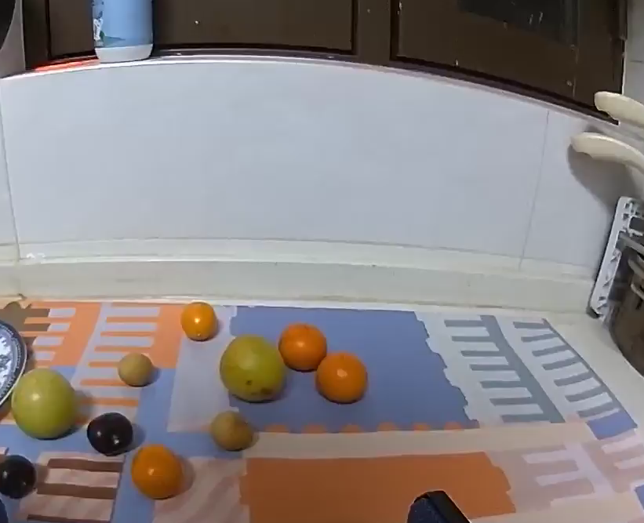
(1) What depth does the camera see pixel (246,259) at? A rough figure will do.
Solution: about 499 mm
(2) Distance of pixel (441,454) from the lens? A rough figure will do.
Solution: about 323 mm
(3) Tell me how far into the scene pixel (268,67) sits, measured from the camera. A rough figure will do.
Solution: about 442 mm
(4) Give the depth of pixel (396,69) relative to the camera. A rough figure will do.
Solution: about 494 mm
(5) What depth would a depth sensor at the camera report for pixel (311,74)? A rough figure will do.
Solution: about 451 mm
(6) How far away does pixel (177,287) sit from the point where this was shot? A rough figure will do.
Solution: about 493 mm
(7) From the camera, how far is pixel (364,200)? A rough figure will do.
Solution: about 511 mm
